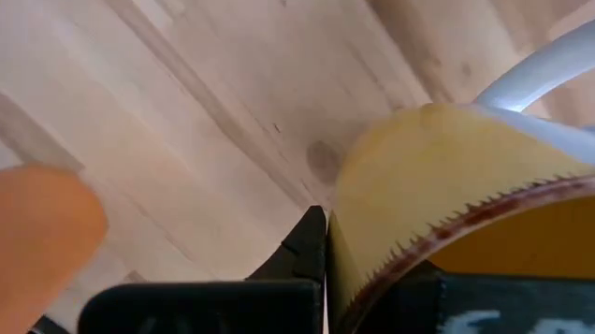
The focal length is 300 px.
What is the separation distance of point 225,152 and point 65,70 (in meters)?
0.10

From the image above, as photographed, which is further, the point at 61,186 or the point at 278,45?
the point at 61,186

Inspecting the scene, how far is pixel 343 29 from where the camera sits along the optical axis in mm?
147

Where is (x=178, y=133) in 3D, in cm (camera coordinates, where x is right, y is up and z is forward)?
(-6.8, 1.9, 17.4)

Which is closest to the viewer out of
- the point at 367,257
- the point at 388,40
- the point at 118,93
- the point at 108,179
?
the point at 367,257

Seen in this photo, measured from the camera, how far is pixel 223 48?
0.507ft

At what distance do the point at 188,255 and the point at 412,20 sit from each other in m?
0.20

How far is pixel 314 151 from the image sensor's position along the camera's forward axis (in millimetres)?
172

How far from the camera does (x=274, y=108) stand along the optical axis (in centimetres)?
16.4

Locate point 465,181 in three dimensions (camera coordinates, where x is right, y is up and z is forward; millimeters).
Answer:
(34, -3, 60)

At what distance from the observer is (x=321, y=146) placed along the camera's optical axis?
171mm

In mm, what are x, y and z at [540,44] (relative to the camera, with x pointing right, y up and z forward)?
(117, 59, 142)

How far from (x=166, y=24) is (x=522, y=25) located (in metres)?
0.17

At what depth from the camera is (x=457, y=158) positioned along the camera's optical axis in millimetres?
67

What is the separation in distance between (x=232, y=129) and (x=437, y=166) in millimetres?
125

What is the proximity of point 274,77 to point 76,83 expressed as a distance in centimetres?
11.0

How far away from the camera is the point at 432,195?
0.204ft

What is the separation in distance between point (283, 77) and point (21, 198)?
14.8cm

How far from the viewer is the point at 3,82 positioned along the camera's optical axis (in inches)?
6.71

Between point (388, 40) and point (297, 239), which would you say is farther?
point (388, 40)

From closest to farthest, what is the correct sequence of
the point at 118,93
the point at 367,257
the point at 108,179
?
the point at 367,257 → the point at 118,93 → the point at 108,179

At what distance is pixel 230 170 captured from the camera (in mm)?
181

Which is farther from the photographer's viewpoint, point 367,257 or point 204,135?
point 204,135
